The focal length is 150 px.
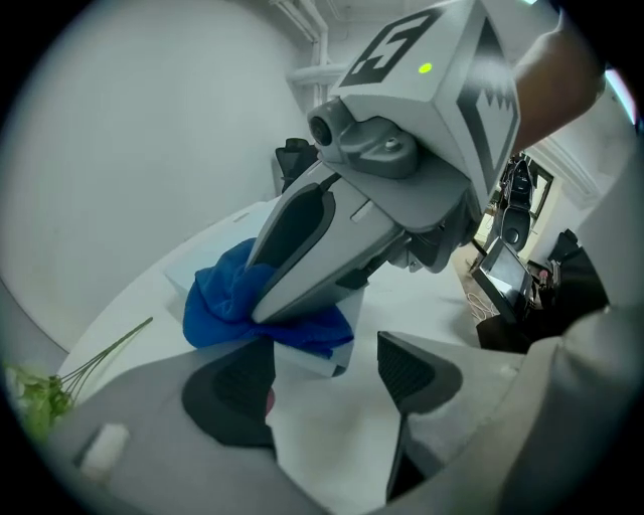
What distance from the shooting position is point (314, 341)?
0.100 m

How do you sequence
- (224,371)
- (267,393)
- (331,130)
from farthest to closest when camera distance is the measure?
(331,130) → (267,393) → (224,371)

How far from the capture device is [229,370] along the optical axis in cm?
3.7

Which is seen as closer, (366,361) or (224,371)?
(224,371)

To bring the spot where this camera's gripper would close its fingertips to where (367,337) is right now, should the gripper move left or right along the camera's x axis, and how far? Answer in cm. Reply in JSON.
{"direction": "right", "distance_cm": 4.1}

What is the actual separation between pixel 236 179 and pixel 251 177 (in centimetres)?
19.3

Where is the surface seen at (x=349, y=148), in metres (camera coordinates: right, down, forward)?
(0.014, -0.059, 0.071)

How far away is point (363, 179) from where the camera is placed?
7.7 cm

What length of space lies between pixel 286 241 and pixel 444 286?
0.251 metres

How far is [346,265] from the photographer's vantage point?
2.77 inches

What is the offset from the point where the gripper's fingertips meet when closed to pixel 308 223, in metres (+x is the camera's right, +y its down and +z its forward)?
(-0.021, -0.082, 0.014)

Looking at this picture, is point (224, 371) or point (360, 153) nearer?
point (224, 371)

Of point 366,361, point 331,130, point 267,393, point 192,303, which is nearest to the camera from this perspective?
point 267,393

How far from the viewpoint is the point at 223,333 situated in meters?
0.092

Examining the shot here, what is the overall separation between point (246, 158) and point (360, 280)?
1.777 metres

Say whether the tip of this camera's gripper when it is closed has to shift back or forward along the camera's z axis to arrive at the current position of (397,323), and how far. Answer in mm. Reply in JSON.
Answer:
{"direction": "forward", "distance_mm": 54}

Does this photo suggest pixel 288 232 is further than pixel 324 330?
Yes

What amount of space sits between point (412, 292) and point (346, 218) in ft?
0.607

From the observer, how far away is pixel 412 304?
0.185m

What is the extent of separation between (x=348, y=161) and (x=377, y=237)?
5.3cm

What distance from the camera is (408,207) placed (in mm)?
58

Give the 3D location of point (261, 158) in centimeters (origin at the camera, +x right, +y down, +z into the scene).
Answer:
(-71.0, -113.0, 145.9)

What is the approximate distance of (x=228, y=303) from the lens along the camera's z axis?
0.101m

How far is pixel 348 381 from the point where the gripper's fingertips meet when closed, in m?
0.066

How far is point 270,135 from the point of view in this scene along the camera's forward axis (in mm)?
1434

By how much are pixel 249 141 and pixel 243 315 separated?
1.807 meters

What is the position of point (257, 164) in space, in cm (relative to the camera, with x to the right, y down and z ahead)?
(-74.1, -104.1, 144.3)
